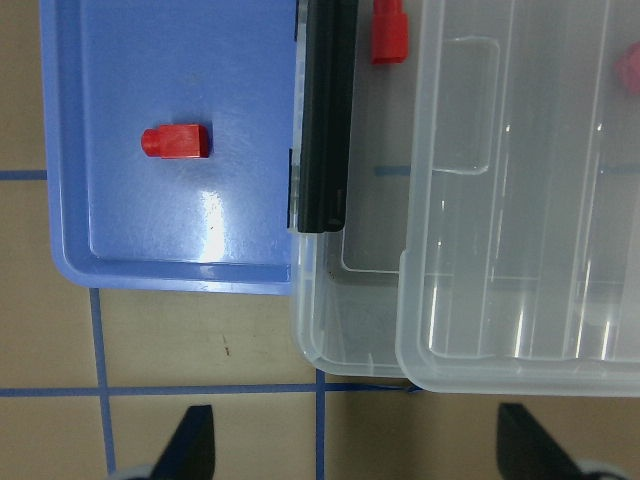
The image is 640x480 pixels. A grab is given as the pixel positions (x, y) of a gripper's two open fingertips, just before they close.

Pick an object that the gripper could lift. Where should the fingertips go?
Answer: [[394, 178], [434, 179]]

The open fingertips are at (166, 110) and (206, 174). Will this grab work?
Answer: Yes

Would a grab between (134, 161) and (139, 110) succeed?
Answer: No

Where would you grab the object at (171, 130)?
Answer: [[176, 114], [179, 169]]

